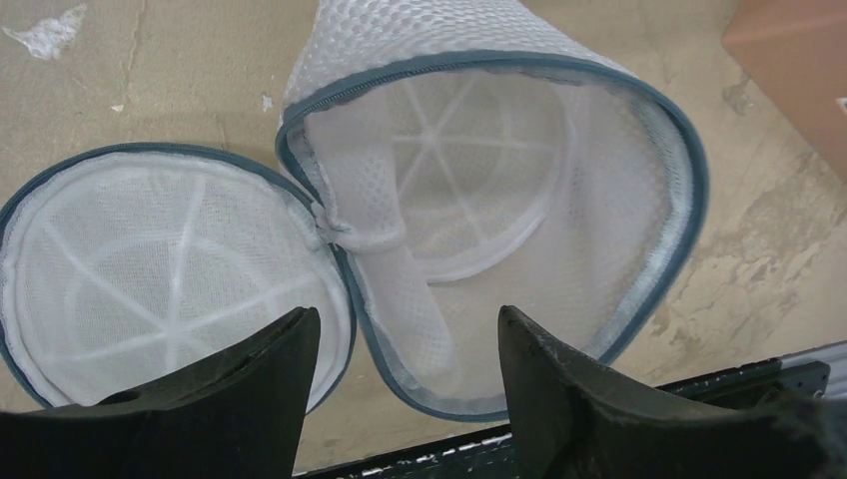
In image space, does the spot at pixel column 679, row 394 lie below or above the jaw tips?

below

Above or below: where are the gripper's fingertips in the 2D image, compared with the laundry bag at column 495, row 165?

below

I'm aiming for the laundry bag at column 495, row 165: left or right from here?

right

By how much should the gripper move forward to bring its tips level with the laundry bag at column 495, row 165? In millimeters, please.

134

